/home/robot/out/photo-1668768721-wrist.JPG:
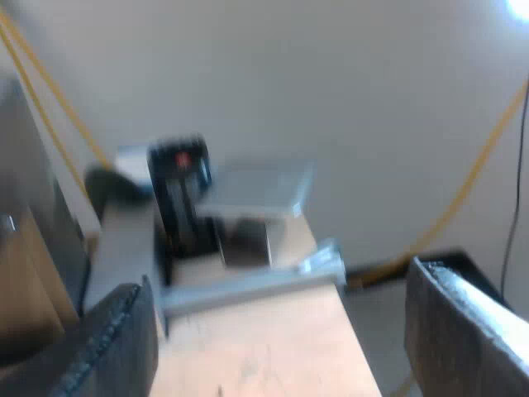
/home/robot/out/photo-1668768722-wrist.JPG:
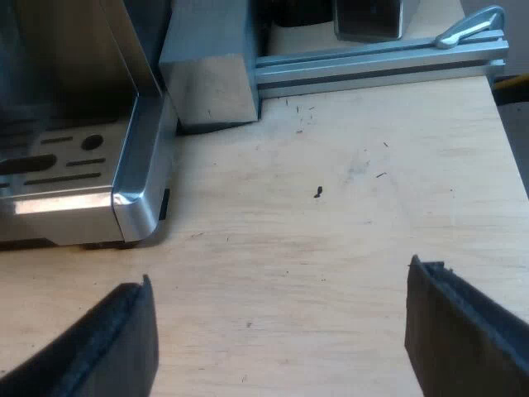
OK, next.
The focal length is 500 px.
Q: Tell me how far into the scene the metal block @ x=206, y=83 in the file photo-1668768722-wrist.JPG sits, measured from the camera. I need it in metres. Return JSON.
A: {"result_m": 0.477}
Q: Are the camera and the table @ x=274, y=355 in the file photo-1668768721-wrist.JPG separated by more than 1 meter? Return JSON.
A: {"result": false}
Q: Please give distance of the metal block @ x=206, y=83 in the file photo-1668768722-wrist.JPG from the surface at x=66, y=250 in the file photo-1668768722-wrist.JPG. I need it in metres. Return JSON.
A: {"result_m": 0.199}
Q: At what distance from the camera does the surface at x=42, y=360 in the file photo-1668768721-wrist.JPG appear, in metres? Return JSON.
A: {"result_m": 0.074}
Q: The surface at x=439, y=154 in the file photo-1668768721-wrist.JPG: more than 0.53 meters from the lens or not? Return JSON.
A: {"result": true}
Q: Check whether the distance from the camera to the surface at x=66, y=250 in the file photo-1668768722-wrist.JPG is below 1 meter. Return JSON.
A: {"result": true}
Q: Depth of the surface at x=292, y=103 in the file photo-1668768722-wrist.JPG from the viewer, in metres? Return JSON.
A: {"result_m": 0.531}
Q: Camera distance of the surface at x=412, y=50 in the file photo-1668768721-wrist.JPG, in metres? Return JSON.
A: {"result_m": 1.055}
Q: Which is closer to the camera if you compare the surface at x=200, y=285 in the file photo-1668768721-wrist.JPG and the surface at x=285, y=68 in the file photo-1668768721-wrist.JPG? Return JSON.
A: {"result": "surface at x=200, y=285 in the file photo-1668768721-wrist.JPG"}
